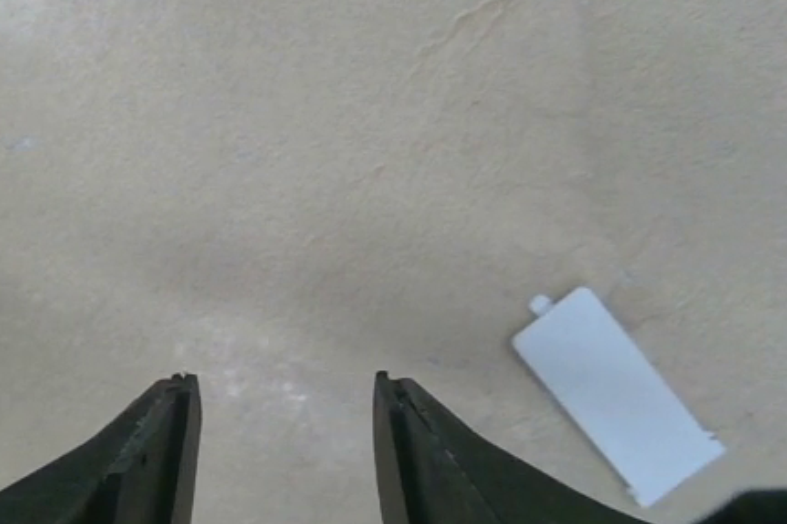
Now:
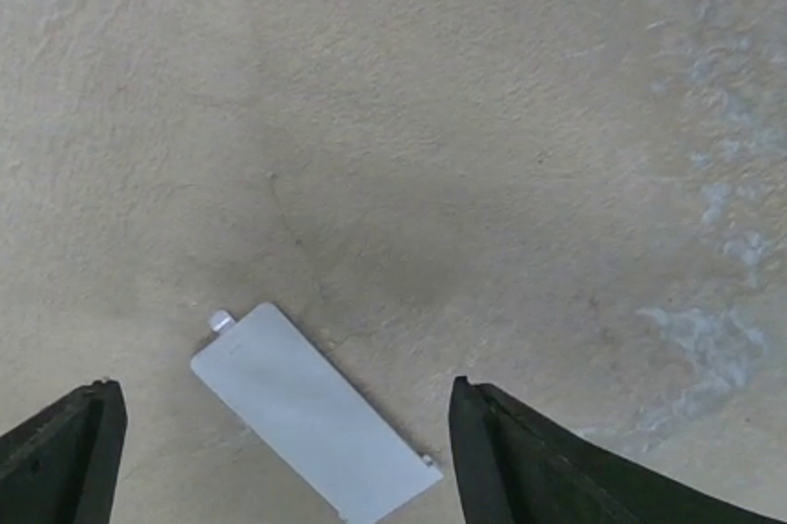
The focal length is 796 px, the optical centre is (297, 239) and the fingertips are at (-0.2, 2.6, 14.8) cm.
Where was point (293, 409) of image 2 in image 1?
[598, 386]
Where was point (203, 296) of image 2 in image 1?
[526, 282]
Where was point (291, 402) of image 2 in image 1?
[596, 379]
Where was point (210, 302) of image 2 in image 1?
[531, 287]
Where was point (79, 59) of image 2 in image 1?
[444, 78]
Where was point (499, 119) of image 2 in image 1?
[780, 128]
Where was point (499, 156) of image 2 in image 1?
[779, 159]
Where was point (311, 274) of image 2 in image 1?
[617, 263]
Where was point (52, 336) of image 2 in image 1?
[389, 320]
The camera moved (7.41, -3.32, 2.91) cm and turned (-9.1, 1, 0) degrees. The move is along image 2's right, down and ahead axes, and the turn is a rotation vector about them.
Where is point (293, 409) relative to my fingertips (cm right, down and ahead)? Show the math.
Match in image 1: (598, 386)
Lens distortion: small
Without the rotation = (598, 386) rotated by (9.1, -1, 0) degrees = (577, 257)
Shift in x = 577 − 293 = 284 px
Pixels from centre = 577 − 297 = 280 px
Depth = (focal length × move right − pixels from centre × move ahead) / shift = (796 × 7.41 − 280 × 2.91) / 284 = (5898.36 − 814.8) / 284 = 5083.56 / 284 = 17.9 cm
Right of the camera = (x − centre x) × depth / focal length = (293 − 297) × 17.9 / 796 = -0.1 cm
Down from the camera = (y − centre y) × depth / focal length = (409 − 239) × 17.9 / 796 = 3.8 cm
From the fingertips = (right, down, depth) − fingertips = (-0.1, 3.8, 17.9) − (-0.2, 2.6, 14.8) = (0.1, 1.2, 3.1) cm
If I closed now, would that point be between the fingertips? no
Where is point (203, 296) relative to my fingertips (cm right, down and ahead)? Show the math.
Match in image 1: (526, 282)
Lens distortion: small
Without the rotation = (526, 282) rotated by (9.1, -1, 0) degrees = (512, 155)
Shift in x = 512 − 203 = 309 px
Pixels from centre = 512 − 297 = 215 px
Depth = (focal length × move right − pixels from centre × move ahead) / shift = (796 × 7.41 − 215 × 2.91) / 309 = (5898.36 − 625.65) / 309 = 5272.71 / 309 = 17.1 cm
Right of the camera = (x − centre x) × depth / focal length = (203 − 297) × 17.1 / 796 = -2.0 cm
Down from the camera = (y − centre y) × depth / focal length = (296 − 239) × 17.1 / 796 = 1.2 cm
From the fingertips = (right, down, depth) − fingertips = (-2.0, 1.2, 17.1) − (-0.2, 2.6, 14.8) = (-1.8, -1.4, 2.3) cm
If I closed now, would that point be between the fingertips? no
